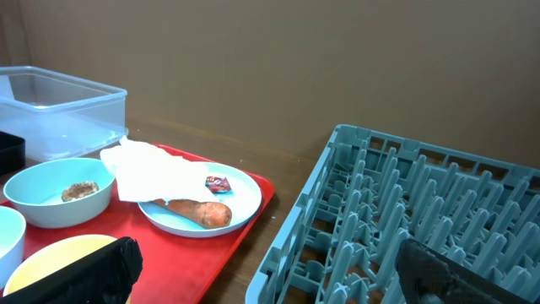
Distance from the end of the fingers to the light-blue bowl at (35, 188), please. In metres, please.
About 0.412m from the light-blue bowl at (35, 188).
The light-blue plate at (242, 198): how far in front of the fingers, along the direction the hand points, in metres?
That'd be 0.299m.
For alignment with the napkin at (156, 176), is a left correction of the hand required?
Yes
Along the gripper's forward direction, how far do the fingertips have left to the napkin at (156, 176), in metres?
The napkin at (156, 176): 0.250m.
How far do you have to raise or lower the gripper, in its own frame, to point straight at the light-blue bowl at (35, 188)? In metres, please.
In the end effector's frame, the vertical correction needed to align with the light-blue bowl at (35, 188) is 0.126m down.
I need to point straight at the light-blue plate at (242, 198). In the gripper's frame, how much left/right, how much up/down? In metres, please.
It's 0.042m left and 0.182m down in the gripper's frame.
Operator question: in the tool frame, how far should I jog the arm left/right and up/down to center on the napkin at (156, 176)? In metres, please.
In the gripper's own frame, pointing the fingers straight at the napkin at (156, 176) calls for a shift of 0.152m left and 0.113m down.
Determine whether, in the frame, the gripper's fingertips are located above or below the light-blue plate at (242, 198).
In the frame, the gripper's fingertips are below the light-blue plate at (242, 198).
